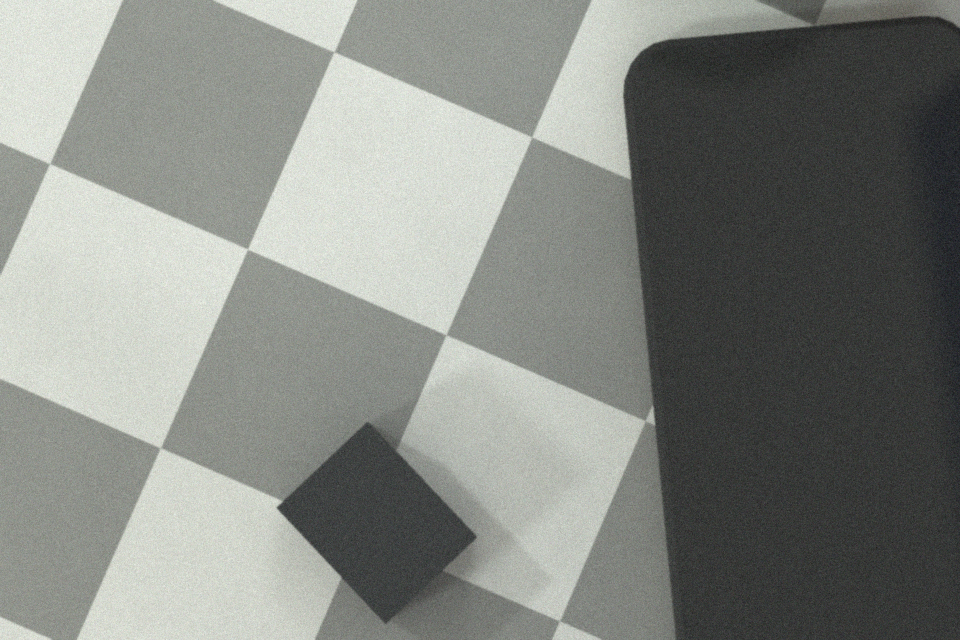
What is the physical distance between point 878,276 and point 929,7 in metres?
0.060

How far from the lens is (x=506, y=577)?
23.06 inches

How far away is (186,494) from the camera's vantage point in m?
0.587

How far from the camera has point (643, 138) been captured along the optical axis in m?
0.583

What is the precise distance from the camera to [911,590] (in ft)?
1.895

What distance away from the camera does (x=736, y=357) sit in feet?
1.904

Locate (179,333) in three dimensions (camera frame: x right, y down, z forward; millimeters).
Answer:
(-64, 3, 589)

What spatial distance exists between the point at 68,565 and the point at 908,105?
0.660 ft

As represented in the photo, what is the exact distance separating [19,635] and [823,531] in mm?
170

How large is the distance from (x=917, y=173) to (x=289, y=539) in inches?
6.01

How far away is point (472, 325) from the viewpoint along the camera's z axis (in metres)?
0.589

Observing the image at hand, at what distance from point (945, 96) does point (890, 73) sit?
0.041 feet

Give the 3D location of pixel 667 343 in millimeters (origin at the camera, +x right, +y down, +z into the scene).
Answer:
(39, 5, 580)

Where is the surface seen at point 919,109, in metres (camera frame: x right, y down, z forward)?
(0.092, -0.044, 0.583)

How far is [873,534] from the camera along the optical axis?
578mm

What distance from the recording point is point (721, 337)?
1.905ft

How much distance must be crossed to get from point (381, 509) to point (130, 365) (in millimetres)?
64

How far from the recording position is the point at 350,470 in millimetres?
569
